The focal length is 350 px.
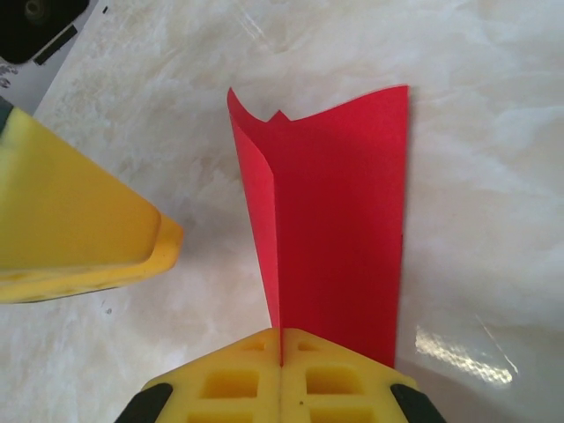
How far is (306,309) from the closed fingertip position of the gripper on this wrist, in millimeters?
28

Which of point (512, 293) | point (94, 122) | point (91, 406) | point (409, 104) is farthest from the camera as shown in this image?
point (94, 122)

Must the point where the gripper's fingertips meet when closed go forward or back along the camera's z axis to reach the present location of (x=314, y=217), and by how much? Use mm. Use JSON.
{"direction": "forward", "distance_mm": 38}

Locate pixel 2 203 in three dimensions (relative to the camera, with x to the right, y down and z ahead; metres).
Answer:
(-0.052, -0.002, 0.064)

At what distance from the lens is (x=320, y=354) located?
0.075 metres

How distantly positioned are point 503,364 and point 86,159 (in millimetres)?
113

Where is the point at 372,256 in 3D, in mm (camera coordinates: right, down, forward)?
(30, 14, 115)

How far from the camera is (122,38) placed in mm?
378

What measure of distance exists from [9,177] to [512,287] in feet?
0.391

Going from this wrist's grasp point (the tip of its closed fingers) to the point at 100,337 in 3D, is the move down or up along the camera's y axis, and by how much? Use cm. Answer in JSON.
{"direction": "down", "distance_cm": 3.2}

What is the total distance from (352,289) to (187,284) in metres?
0.085

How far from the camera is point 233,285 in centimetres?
14.8

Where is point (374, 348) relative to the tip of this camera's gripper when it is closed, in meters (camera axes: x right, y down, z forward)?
(0.027, 0.005, 0.011)

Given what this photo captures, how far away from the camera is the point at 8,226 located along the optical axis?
0.212 ft

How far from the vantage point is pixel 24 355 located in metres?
0.232

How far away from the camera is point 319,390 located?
0.072 m

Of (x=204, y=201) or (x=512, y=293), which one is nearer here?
(x=512, y=293)

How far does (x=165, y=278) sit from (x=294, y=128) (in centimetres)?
9.9

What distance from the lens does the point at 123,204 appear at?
86 millimetres

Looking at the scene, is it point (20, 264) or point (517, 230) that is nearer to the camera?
point (20, 264)

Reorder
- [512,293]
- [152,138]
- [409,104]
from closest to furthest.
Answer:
[512,293] → [409,104] → [152,138]

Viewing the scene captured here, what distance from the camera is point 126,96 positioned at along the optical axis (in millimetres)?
303

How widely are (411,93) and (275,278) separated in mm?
88

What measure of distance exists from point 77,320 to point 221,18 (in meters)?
0.229

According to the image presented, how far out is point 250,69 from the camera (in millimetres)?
205

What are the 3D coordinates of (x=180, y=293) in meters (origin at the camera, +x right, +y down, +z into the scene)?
(-0.049, 0.037, 0.165)

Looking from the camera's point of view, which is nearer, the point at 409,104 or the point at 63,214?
the point at 63,214
